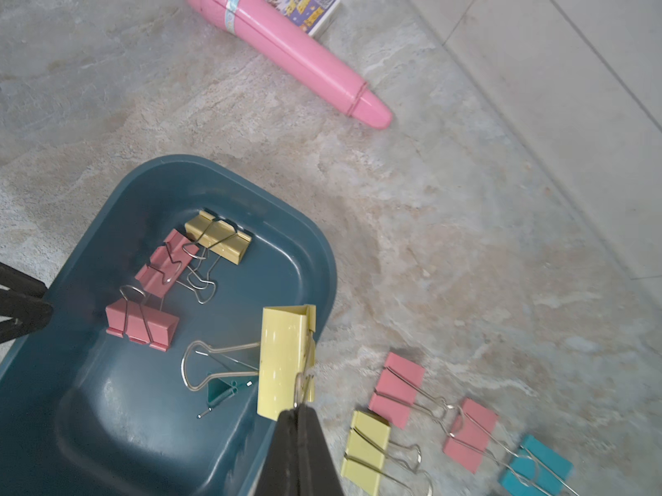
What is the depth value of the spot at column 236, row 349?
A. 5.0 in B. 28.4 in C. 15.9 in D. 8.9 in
D

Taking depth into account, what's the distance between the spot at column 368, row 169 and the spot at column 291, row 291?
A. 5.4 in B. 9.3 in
A

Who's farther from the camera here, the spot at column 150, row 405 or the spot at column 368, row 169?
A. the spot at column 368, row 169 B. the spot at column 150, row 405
A

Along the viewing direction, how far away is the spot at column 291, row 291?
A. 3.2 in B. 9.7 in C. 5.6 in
B

